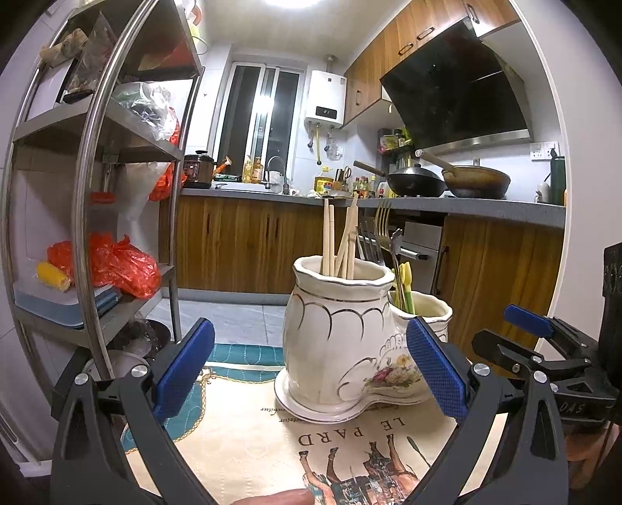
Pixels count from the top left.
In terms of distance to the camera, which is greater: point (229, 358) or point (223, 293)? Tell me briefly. Point (223, 293), I'd say.
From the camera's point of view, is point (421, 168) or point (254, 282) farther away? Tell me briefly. That would be point (254, 282).
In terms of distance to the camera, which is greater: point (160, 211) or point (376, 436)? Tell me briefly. It would be point (160, 211).
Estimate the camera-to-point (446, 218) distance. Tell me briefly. It's 62.3 centimetres away.
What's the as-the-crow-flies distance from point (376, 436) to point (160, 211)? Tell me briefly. I get 167.8 centimetres.
